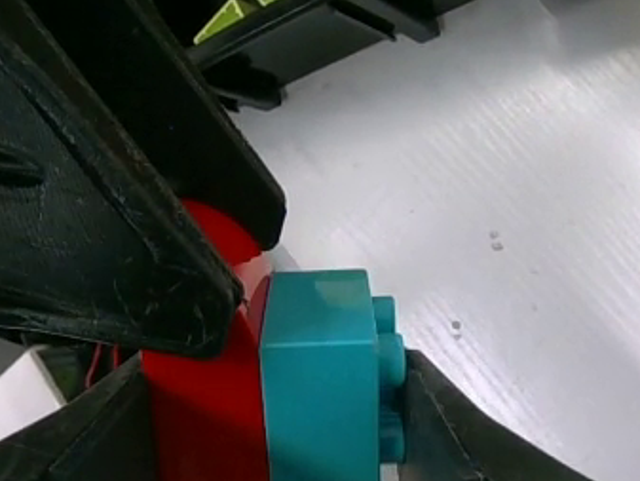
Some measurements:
I want to know how far the surface at (380, 421) is from the camera. I need it in inches.

4.9 in.

How far is the surface at (386, 331) from where the picture was taken in inches?

5.3 in.

Determine the additional camera distance of the surface at (198, 86) over the surface at (160, 255). I need it in inches.

1.2 in.

Farther one, the surface at (449, 223) or the surface at (16, 122)?

The surface at (449, 223).

How far would I have to move to get from the surface at (449, 223) to the surface at (198, 86) in a straight line in inches?

8.3 in.

Need depth of the surface at (528, 305) from the camera. I need it in inches.

12.2 in.

